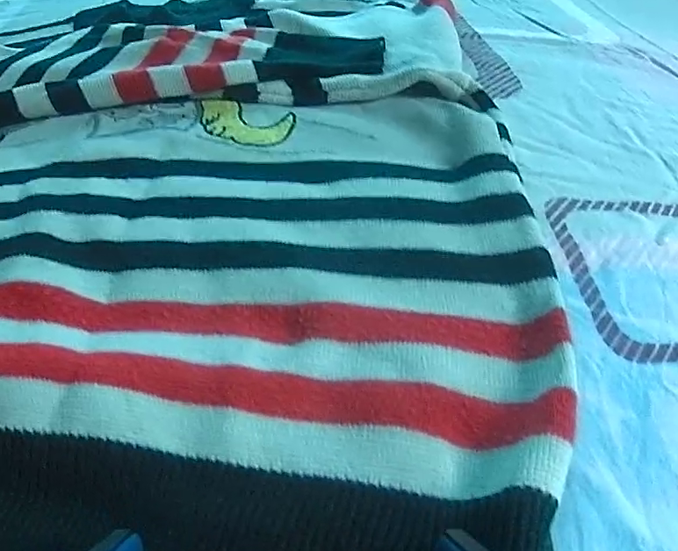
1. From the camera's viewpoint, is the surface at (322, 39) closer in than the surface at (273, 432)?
no
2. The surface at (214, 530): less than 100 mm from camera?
no
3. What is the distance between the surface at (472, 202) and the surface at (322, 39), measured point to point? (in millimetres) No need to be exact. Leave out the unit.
195
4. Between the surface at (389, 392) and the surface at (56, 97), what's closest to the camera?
surface at (389, 392)
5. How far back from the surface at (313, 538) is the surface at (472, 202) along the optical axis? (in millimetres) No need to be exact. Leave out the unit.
120
